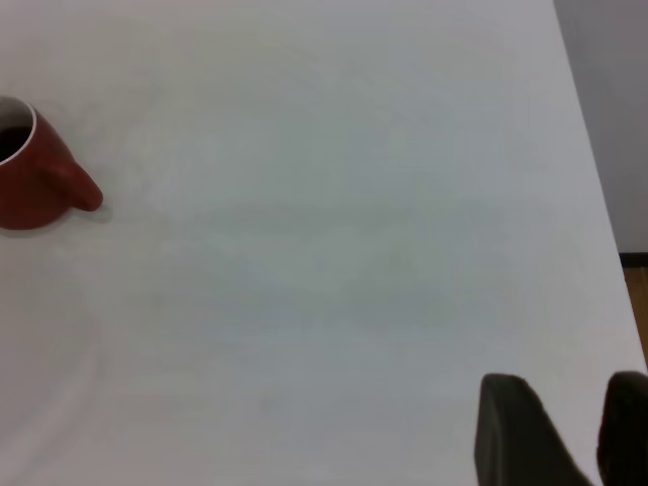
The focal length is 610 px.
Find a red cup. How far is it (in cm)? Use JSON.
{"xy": [44, 182], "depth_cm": 49.7}
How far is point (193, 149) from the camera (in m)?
0.598
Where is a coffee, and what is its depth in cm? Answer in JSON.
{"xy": [14, 137], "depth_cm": 51.6}
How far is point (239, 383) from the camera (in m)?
0.482
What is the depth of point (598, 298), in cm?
51.9
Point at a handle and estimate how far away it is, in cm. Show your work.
Location: (62, 172)
Edge pixels: (62, 193), (83, 170)
Apparent span = sqrt((83 - 62)^2 + (193 - 170)^2) = 31 px
True span: about 2.6 cm
Distance = focal length * true span / apparent span = 610 * 2.6 / 31 = 51.2 cm
